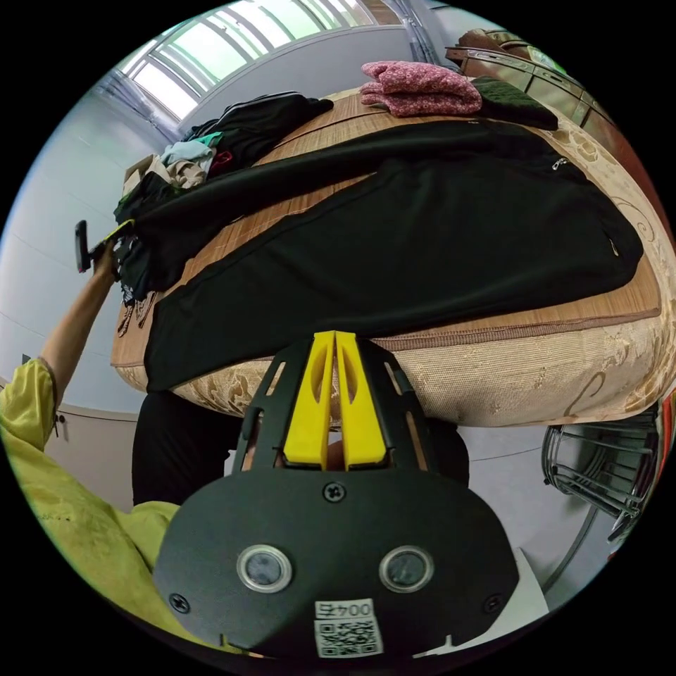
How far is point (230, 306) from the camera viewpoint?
0.38 meters

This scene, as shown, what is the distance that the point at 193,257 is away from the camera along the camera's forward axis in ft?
2.12

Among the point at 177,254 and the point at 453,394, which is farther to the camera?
the point at 177,254

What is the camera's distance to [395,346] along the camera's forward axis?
0.764 feet

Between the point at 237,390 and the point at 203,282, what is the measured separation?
1.189 ft

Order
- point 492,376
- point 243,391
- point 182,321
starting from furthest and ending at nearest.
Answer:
1. point 182,321
2. point 243,391
3. point 492,376

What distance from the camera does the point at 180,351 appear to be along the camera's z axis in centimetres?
43.0

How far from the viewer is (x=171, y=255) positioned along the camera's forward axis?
2.034 ft

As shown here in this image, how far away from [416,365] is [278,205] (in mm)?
525

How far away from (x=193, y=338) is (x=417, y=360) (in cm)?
49.0

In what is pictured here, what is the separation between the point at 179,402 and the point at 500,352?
0.79 m

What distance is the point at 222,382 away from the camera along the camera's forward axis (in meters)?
0.35

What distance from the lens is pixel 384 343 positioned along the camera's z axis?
23.6 cm

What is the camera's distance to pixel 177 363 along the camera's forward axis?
0.43m

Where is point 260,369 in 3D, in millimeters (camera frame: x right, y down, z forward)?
(-124, 45, 308)

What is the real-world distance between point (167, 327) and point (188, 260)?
0.32 metres

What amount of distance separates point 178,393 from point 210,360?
0.28 m

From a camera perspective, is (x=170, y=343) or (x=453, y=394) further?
(x=170, y=343)

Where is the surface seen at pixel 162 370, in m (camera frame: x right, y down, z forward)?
(-0.544, 0.090, 0.469)

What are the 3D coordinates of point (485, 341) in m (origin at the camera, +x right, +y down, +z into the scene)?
(0.175, 0.000, 0.189)

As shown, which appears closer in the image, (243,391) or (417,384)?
(417,384)

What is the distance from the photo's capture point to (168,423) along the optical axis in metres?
0.43

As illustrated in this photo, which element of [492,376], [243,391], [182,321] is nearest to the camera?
[492,376]
